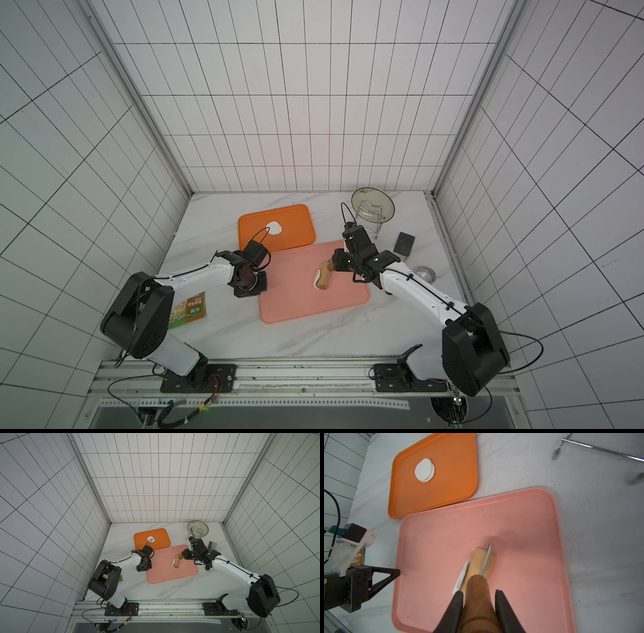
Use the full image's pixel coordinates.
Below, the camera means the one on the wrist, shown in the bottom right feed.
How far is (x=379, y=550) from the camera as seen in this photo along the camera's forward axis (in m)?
0.348

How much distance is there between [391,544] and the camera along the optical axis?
1.087 ft

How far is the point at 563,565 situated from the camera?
0.574 feet

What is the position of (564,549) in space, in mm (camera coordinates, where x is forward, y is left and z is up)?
(181, -138, -25)

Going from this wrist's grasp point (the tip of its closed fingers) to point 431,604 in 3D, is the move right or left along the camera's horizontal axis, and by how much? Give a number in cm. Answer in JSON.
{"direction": "left", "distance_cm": 10.9}

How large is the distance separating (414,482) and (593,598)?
1.522ft

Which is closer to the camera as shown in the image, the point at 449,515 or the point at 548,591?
the point at 548,591

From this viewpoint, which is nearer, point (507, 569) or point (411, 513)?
point (507, 569)

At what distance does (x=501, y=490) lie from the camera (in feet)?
0.769

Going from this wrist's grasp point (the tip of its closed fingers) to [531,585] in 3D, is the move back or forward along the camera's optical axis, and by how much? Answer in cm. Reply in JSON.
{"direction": "forward", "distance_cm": 9.3}

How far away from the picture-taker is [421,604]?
0.852ft

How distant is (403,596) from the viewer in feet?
0.927

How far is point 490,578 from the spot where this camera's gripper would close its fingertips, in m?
0.124

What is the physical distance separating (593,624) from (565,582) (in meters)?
0.058

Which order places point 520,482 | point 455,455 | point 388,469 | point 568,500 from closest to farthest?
point 568,500 → point 520,482 → point 455,455 → point 388,469

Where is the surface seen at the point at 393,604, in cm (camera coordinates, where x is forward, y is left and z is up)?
(28.1, 21.8, -16.8)

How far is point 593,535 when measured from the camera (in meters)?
0.171

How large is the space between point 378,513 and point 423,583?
29.9 cm

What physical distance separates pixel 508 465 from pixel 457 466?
0.132 metres

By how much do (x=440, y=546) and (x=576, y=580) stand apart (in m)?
0.263

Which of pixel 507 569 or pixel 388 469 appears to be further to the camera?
pixel 388 469

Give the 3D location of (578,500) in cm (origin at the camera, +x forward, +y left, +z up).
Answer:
(18.4, -16.4, 5.0)

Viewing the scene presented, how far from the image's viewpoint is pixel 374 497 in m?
0.408

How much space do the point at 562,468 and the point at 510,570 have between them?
194 millimetres

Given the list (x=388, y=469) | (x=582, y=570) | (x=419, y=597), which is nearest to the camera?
(x=582, y=570)

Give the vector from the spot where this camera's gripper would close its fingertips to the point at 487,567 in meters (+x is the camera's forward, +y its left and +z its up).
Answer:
(0.089, -0.012, -0.003)

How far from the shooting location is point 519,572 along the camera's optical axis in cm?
19.8
